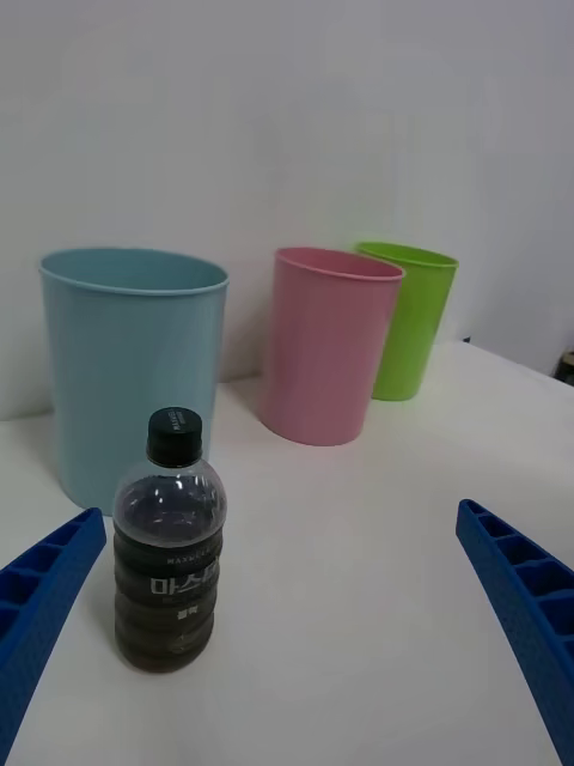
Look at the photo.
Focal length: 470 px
Drag the light blue bin at column 130, row 365 horizontally toward the nearest side edge of the frame. Which of its sides is at the back, right or left?

Right

Assuming x increases rightward, does the lime green bin at column 408, row 317 have a larger x-coordinate than the image's centre pixel?

Yes

